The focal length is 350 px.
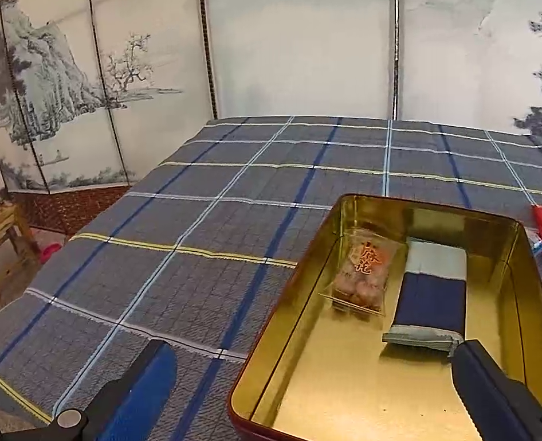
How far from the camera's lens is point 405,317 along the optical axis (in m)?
0.232

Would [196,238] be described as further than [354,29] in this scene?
No

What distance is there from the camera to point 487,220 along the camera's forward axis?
10.87 inches

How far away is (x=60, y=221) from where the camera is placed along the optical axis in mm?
1550

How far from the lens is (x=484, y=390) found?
2.84 inches

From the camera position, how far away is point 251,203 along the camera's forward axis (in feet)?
1.416

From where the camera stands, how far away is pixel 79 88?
3.746 ft

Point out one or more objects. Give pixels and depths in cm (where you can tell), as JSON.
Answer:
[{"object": "table", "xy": [226, 222], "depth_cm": 40.1}, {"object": "tin", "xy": [541, 313], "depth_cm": 17.9}, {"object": "clear biscuit pack", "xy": [366, 269]}, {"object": "blue-and-white packet", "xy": [432, 293], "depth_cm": 24.6}]

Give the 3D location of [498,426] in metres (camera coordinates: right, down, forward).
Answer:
(0.054, 0.050, 0.062)

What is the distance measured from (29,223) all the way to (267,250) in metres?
1.901

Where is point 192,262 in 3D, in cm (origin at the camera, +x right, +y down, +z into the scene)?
(-7.9, 4.0, 34.3)

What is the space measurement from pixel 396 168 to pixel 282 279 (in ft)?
0.907

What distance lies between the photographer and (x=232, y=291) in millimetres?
302

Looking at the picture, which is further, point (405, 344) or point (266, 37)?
point (266, 37)

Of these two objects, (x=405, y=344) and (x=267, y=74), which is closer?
(x=405, y=344)

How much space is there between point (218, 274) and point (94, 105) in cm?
115.6

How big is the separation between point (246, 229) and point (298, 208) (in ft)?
0.228

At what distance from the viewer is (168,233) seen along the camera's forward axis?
39.5cm
